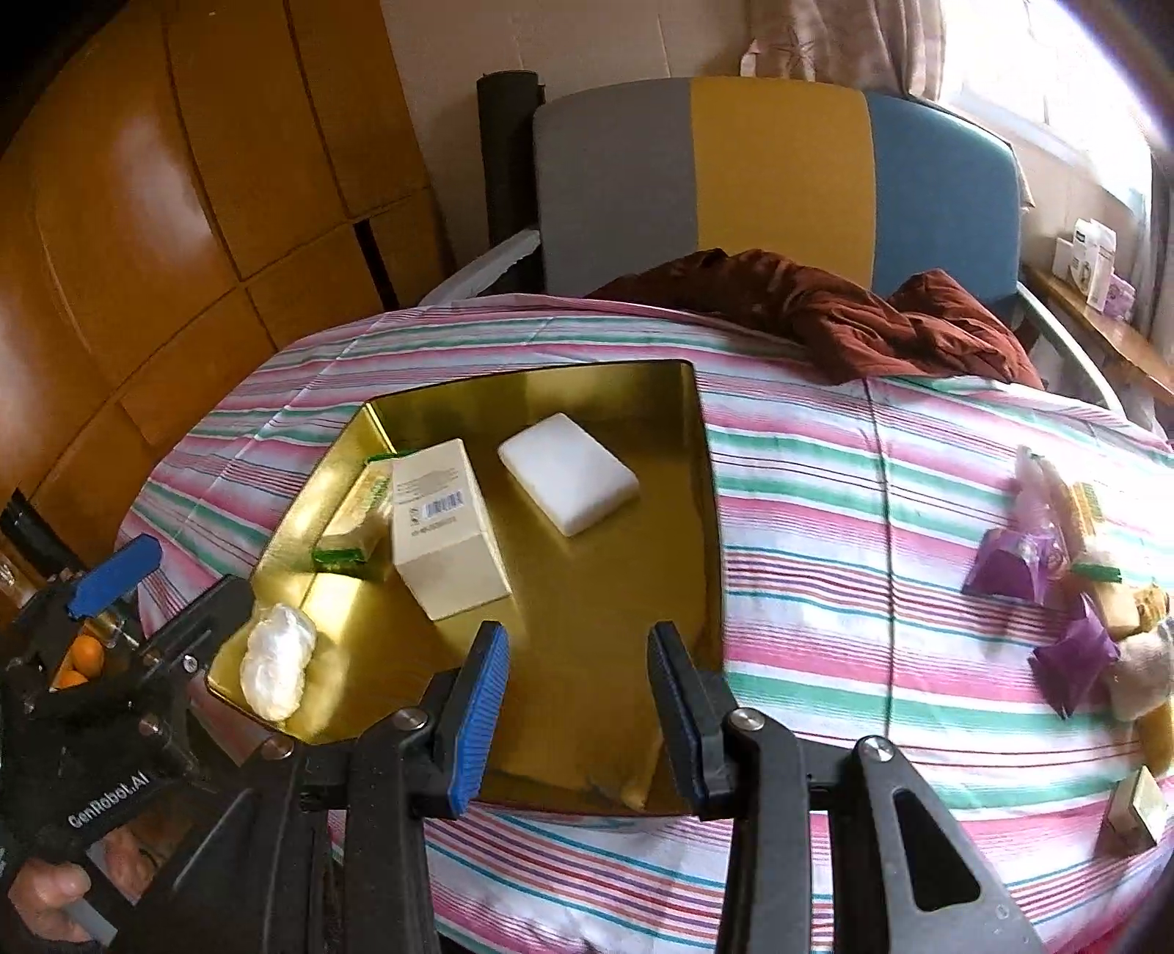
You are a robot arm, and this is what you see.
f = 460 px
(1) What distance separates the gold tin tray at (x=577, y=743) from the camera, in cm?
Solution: 18.9 cm
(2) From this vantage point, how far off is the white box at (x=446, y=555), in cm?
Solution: 21.7 cm
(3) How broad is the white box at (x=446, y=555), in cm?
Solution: 5.2 cm
